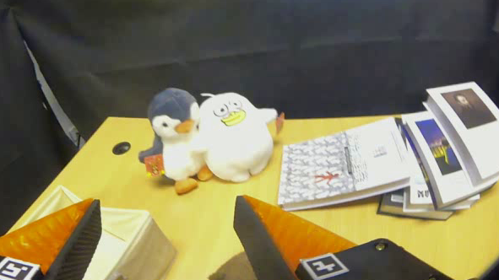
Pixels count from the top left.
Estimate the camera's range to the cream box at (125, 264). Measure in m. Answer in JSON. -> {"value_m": 0.297}
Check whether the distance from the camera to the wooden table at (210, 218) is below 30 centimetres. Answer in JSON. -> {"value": false}
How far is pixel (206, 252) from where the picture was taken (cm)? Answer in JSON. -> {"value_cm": 47.0}
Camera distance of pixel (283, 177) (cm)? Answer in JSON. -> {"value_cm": 55.0}
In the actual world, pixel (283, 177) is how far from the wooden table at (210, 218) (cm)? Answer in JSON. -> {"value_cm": 17.0}
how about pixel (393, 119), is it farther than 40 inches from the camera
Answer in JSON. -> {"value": false}
